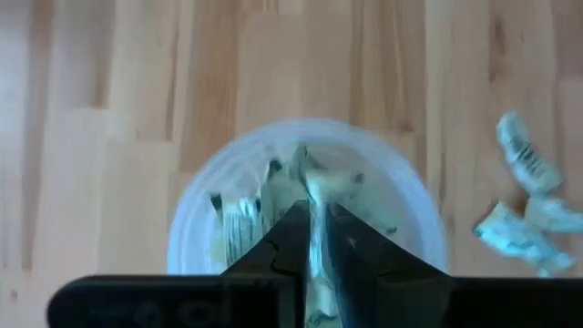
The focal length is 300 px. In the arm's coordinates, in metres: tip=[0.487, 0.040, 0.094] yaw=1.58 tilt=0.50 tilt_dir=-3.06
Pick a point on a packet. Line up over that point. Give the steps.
Packet: at (515, 238)
Where the gripper would land: (314, 215)
Offset right in the picture ≈ 0.130 m
Offset up in the picture ≈ -0.014 m
Picture right, in the arm's axes = (cos(yaw), sin(yaw)) = (cos(1.58), sin(1.58)) = (-0.009, 1.000)
Picture up, in the arm's axes = (-sin(yaw), cos(yaw)) = (-1.000, -0.009)
Move = offset right × picture right + offset up × picture up = 0.130 × (-0.009, 1.000) + (-0.014) × (-1.000, -0.009) = (0.013, 0.130) m
Target = tip + move = (0.487, 0.040) + (0.013, 0.130) = (0.500, 0.170) m
Distance to move = √(0.013² + 0.130²) = 0.131 m
Lined up to begin with (within 0.02 m)? 0.131 ≥ 0.02, so no
